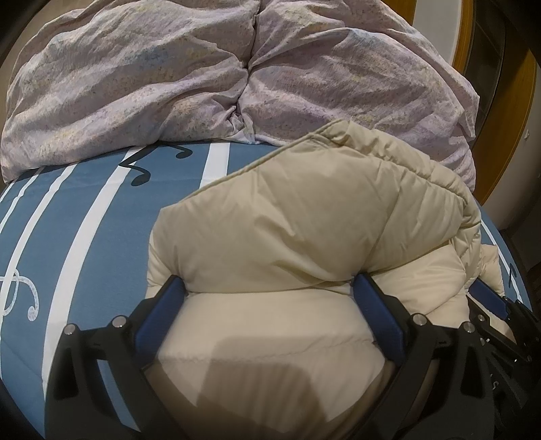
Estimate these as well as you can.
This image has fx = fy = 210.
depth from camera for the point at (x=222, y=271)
approximately 89 mm
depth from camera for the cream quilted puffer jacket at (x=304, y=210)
approximately 82 mm
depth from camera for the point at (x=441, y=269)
approximately 85 mm
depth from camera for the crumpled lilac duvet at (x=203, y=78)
approximately 226 mm
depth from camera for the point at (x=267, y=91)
approximately 257 mm
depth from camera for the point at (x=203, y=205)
approximately 86 mm
